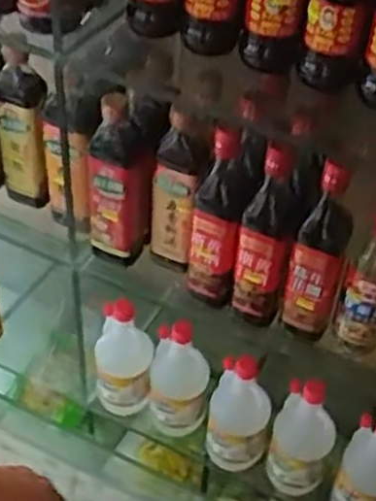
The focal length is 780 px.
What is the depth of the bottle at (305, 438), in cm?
113.6
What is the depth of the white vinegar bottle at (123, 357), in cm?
122.7
